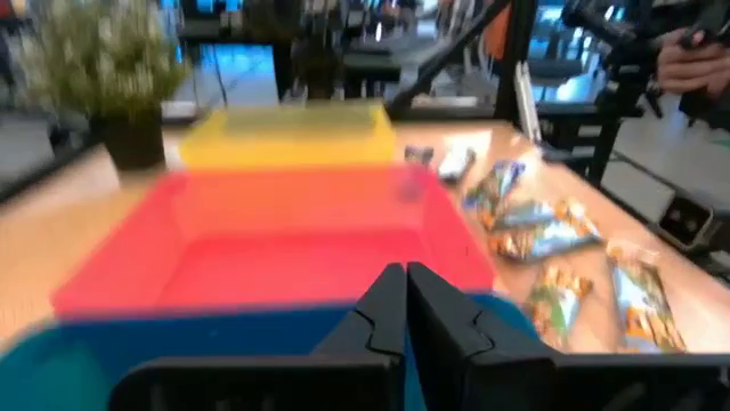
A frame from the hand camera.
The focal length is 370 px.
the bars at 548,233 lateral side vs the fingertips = Right.
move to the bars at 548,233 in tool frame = Right by 16.2 cm, down by 8.7 cm, forward by 22.9 cm.
